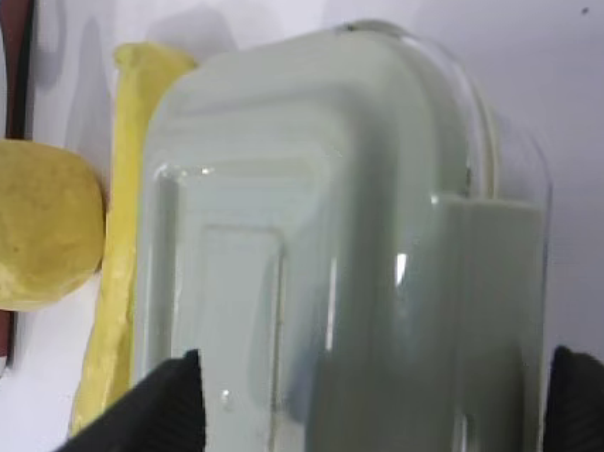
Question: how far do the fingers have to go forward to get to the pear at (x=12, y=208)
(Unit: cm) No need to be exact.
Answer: 17

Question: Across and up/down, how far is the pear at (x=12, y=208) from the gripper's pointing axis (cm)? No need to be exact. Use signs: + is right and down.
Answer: -14, 3

